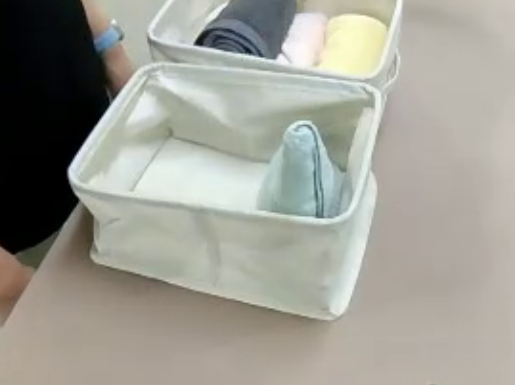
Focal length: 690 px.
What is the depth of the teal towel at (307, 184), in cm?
60.9
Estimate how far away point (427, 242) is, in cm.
73.6
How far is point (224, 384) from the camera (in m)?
0.638
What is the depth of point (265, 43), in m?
0.788
